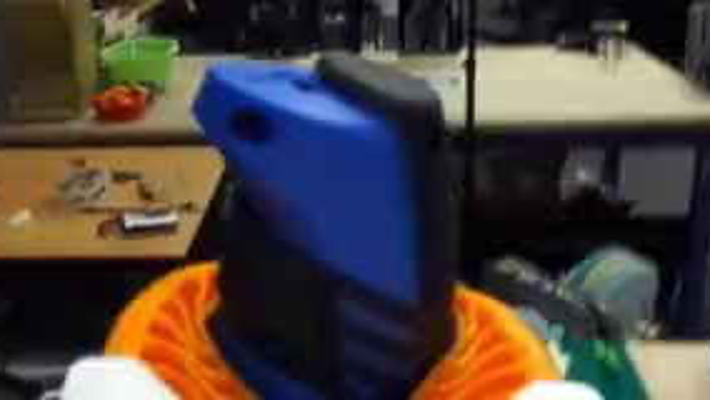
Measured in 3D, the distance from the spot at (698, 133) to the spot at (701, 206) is 18 cm.
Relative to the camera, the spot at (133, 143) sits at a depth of 213 cm.
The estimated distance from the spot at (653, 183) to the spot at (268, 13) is 137 cm.
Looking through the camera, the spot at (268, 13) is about 313 cm away.
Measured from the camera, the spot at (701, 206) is 231 cm away.
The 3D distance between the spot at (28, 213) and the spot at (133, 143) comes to 59 cm.
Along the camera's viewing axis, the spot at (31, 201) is 162 cm out.
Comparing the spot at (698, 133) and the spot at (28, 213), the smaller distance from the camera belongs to the spot at (28, 213).
